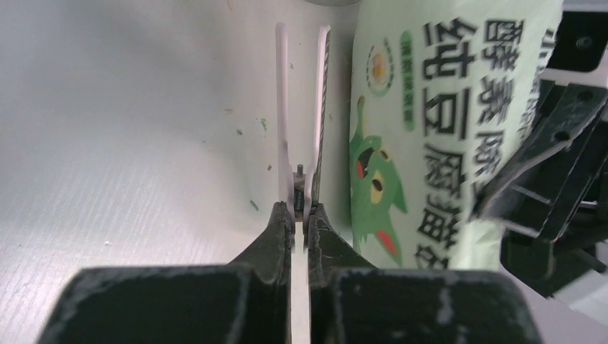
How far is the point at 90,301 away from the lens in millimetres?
32

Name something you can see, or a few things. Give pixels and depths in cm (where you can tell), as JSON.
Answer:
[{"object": "long white clip", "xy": [282, 93]}, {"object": "flat green printed bag", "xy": [430, 107], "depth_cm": 17.3}]

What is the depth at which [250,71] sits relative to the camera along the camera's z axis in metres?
0.201

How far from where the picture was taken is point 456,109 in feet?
0.534

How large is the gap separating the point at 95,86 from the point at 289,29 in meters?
0.134

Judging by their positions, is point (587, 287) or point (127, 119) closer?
point (127, 119)

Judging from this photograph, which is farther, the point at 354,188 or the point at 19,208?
the point at 354,188

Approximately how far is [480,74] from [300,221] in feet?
0.386

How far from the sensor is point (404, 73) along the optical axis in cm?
18.7

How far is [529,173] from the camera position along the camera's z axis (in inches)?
7.49

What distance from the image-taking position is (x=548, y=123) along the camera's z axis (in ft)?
0.621

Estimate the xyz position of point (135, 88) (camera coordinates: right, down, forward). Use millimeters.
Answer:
(-84, -42, 151)

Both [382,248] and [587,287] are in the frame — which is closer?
[382,248]

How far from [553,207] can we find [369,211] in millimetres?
120

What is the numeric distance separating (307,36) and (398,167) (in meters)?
0.122

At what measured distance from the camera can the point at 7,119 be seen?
0.118 metres

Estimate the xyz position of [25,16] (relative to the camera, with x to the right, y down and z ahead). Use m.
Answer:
(-0.108, -0.061, 0.118)

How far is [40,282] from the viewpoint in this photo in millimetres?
134
